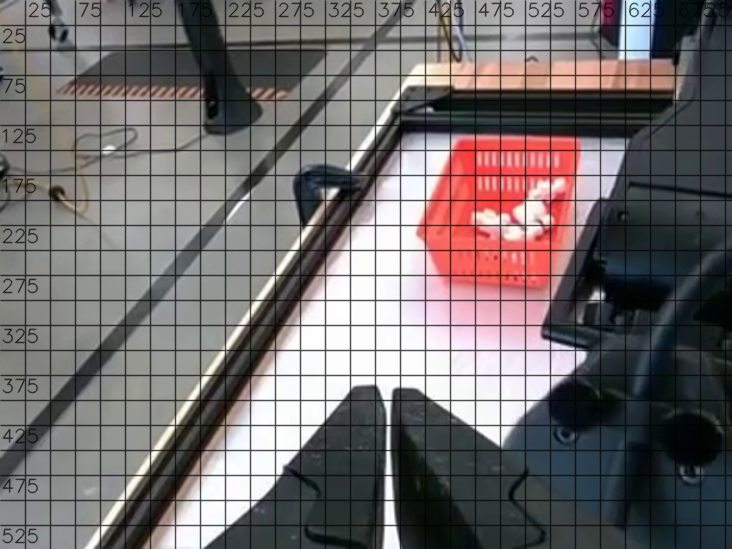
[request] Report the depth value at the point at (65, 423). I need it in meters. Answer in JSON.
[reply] {"value_m": 1.71}
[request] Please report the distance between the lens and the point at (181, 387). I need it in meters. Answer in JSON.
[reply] {"value_m": 1.73}
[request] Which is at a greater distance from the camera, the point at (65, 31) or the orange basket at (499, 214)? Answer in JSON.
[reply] {"value": "point at (65, 31)"}
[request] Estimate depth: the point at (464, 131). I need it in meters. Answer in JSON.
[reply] {"value_m": 0.76}
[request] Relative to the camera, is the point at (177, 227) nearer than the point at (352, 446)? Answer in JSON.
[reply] {"value": false}
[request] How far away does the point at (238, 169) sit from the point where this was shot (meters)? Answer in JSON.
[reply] {"value_m": 2.61}
